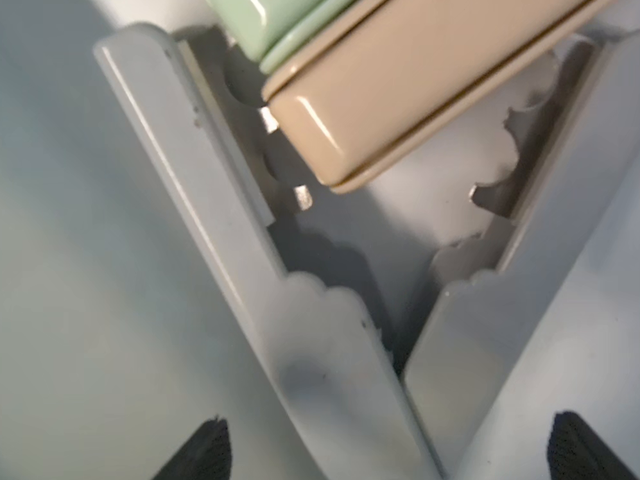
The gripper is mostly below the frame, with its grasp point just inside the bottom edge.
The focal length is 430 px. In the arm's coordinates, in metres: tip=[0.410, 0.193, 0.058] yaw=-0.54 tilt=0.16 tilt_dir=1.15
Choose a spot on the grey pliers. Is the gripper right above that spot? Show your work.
Grey pliers: at (343, 372)
Where the gripper would land: (390, 407)
Error right in the image ~ -0.011 m
Error up in the image ~ 0.009 m
Image right, in the arm's axes = (cos(yaw), sin(yaw)) = (cos(-0.54), sin(-0.54)) = (0.858, -0.514)
Image up, in the arm's axes = (-sin(yaw), cos(yaw)) = (0.514, 0.858)
Move = error right * image right + error up * image up = -0.011 * (0.858, -0.514) + 0.009 * (0.514, 0.858) = (-0.005, 0.013) m
Goal = tip + move = (0.410, 0.193) + (-0.005, 0.013) = (0.405, 0.206) m
Distance to move = sqrt((-0.005)**2 + 0.013**2) = 0.014 m
Lined up (within 0.02 m)? 0.014 < 0.02, so yes
